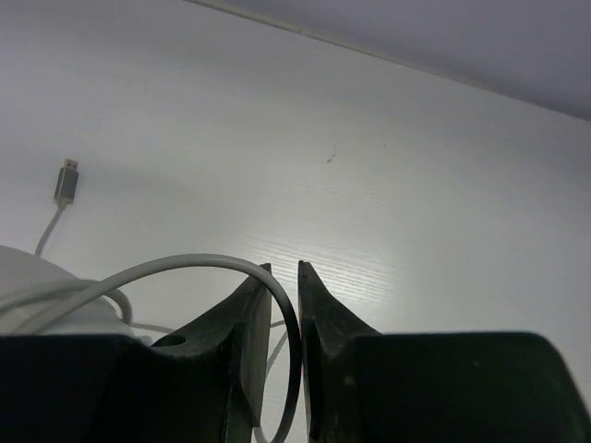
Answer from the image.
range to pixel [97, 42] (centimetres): 46.0
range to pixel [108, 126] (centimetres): 42.7
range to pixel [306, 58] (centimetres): 51.6
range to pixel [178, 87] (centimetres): 46.2
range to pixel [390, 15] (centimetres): 49.9
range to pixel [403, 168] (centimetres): 48.7
